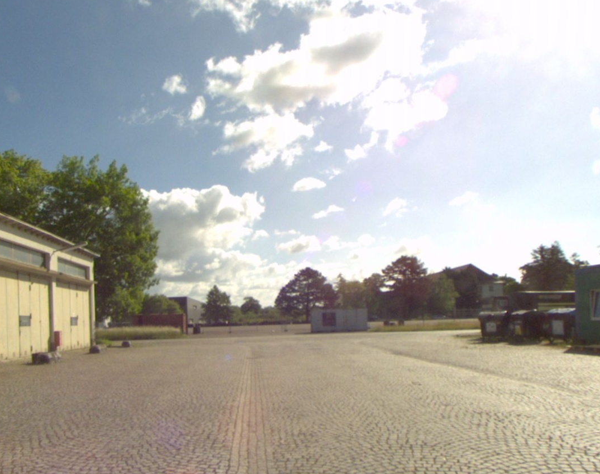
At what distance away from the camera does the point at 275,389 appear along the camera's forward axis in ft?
37.5

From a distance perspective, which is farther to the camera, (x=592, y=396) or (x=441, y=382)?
(x=441, y=382)

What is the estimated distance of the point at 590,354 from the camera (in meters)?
16.5

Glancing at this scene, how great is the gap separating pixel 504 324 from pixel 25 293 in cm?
2213

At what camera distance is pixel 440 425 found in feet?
23.2

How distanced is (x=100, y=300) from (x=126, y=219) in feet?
18.6

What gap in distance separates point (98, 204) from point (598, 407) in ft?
100

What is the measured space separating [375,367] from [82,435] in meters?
9.95

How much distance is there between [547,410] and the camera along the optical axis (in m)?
8.08

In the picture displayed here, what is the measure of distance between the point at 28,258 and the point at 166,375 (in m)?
11.3

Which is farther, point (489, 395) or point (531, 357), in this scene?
point (531, 357)

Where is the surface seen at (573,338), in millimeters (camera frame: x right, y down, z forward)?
(10546, 4058, 20582)

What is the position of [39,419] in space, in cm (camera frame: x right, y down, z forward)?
(-438, 302, 782)

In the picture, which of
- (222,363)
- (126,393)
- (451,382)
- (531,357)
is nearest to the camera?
(126,393)

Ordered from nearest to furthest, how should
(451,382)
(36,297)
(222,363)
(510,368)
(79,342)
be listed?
(451,382) < (510,368) < (222,363) < (36,297) < (79,342)

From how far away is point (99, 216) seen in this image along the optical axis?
3346 centimetres

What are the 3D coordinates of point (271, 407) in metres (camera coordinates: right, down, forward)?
(-0.54, 3.09, 8.86)

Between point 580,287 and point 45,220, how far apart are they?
3002 centimetres

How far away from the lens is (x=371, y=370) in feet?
46.5

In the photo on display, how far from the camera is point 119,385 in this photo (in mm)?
12144

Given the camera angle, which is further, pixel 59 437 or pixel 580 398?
pixel 580 398

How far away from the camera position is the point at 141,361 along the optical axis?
19.6 metres

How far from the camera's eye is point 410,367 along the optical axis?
586 inches
